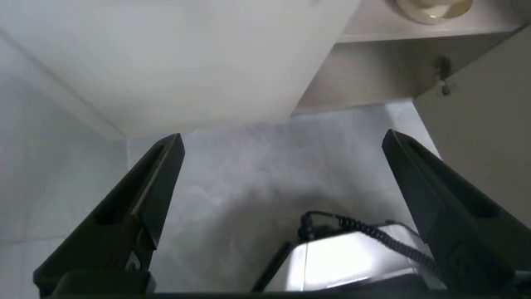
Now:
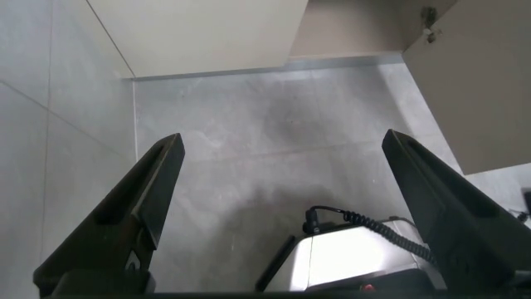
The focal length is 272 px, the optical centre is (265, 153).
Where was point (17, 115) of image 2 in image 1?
out of view
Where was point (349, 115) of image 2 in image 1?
[357, 161]
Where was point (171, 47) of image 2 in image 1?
[166, 117]
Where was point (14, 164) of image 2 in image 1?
out of view
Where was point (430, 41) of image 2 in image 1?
[444, 93]
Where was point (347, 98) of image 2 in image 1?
[354, 143]
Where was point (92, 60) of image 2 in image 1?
[77, 144]
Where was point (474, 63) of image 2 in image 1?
[495, 125]
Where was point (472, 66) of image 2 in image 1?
[493, 128]
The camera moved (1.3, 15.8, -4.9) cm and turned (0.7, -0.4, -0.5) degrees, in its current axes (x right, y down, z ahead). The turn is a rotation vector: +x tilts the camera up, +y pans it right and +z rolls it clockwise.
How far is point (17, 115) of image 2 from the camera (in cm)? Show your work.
In image 1: out of view, so can't triangulate
Depth by eye: about 29.9 cm
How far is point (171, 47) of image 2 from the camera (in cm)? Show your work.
In image 1: (166, 117)
Lens distortion: small
With the camera's turn undone = (166, 117) rotated by (-0.7, 0.4, 0.5) degrees = (169, 120)
Parallax in y = 120 - 47 = 73 px
Pixels from centre = 120 - 153 = -33 px
Depth = (focal length * move down - pixels from centre * move ahead) / parallax = (272 * 15.8 - (-33) * (-4.9)) / 73 = (4297.6 - 161.7) / 73 = 4135.9 / 73 = 56.7 cm
